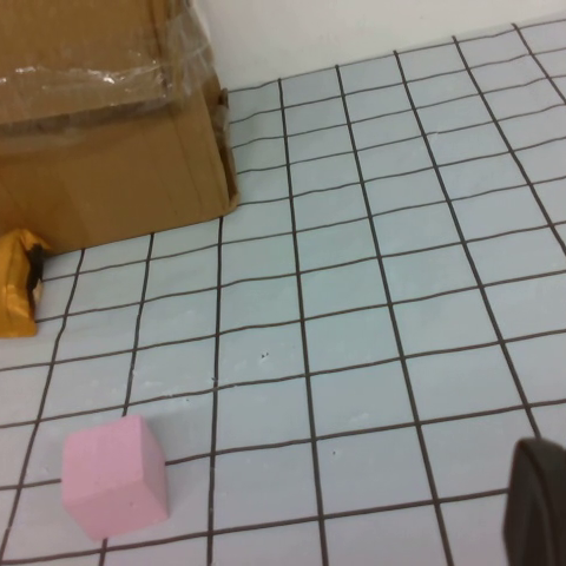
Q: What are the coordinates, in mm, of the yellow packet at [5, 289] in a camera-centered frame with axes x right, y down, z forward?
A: (-163, -6, 432)
